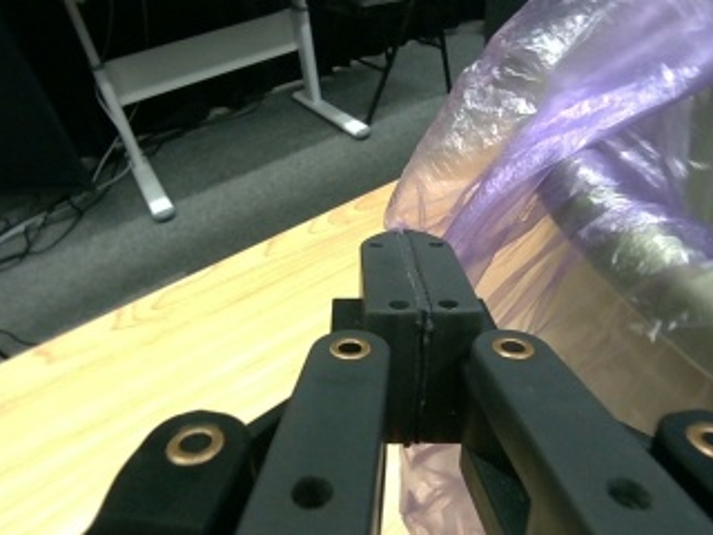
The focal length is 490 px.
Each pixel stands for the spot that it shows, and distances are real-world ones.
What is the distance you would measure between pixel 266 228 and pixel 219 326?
1162mm

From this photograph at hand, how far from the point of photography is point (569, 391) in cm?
6.4

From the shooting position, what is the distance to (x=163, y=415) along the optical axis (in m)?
0.29

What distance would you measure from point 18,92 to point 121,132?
37.8 cm

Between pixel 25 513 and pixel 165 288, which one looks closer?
pixel 25 513

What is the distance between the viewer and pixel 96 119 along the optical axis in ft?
5.44

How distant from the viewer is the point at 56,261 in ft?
4.73

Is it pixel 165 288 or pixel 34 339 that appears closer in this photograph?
pixel 165 288

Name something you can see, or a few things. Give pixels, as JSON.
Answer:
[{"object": "purple bag", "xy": [560, 134]}]

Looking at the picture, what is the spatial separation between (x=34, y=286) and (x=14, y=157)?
15.12 inches

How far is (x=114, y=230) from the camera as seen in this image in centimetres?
153.2

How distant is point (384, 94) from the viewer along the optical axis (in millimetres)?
2073

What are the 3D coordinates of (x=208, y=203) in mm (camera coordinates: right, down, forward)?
(-484, -208, 1590)

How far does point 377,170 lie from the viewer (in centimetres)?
164.8

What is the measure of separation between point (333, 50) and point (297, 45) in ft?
1.00

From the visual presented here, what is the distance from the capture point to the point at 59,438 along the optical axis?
28.2cm

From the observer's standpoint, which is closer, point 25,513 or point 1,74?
point 25,513

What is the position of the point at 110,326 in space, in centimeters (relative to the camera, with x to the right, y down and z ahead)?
(-17.4, 4.2, 34.3)
